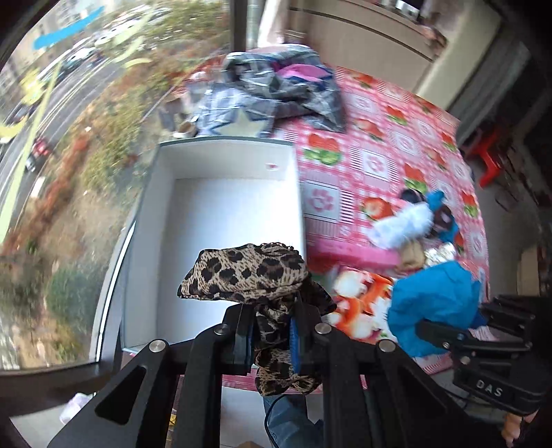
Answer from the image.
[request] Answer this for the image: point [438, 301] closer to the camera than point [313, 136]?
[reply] Yes.
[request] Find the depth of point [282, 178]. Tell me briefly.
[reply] Maybe 34.3 centimetres.
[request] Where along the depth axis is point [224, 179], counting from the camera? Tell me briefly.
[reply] 35.1 centimetres.
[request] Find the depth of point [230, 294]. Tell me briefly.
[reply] Looks like 8.2 centimetres.
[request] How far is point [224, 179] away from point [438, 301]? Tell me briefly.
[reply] About 34.3 centimetres.
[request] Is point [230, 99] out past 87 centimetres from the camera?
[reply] No.
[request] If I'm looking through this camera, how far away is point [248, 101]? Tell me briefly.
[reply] About 37.3 centimetres.
